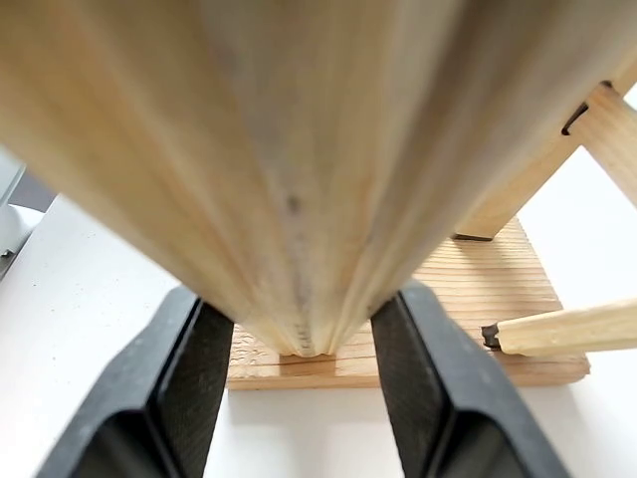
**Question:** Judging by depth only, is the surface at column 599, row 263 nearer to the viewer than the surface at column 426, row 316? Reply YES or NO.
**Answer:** NO.

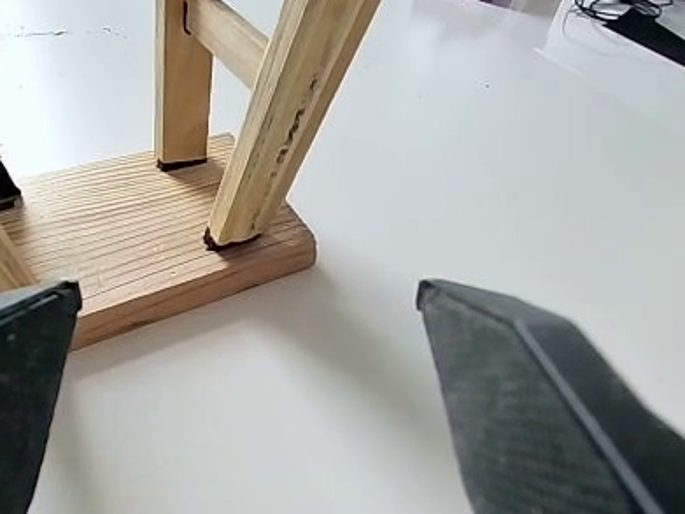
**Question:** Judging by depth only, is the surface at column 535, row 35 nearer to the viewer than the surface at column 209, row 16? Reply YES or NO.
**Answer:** NO.

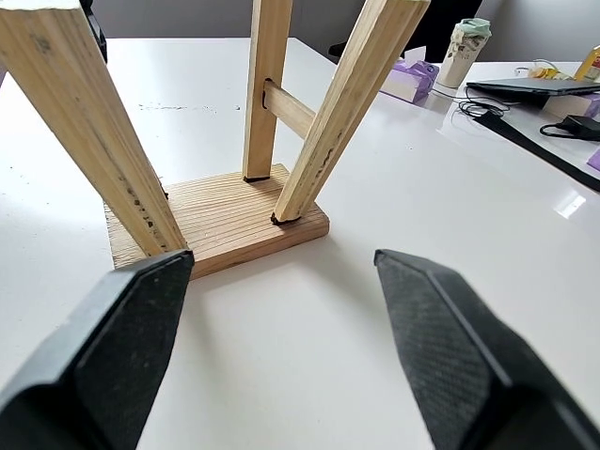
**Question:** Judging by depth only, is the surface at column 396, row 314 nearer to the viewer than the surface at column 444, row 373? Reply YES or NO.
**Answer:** NO.

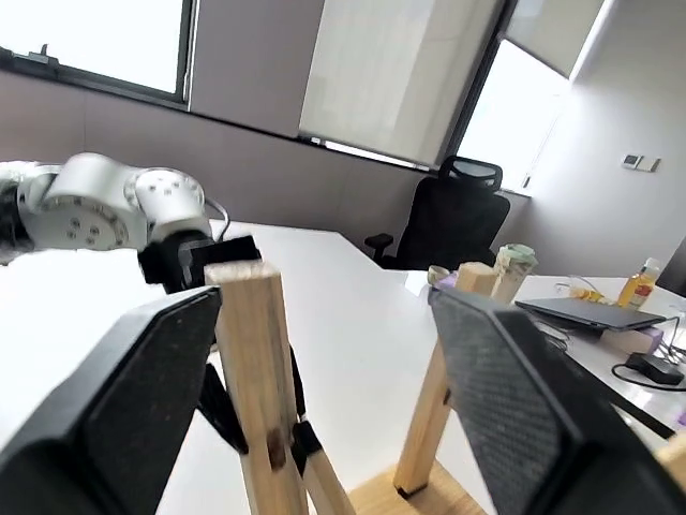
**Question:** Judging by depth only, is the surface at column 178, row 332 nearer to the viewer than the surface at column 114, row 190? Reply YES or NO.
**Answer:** YES.

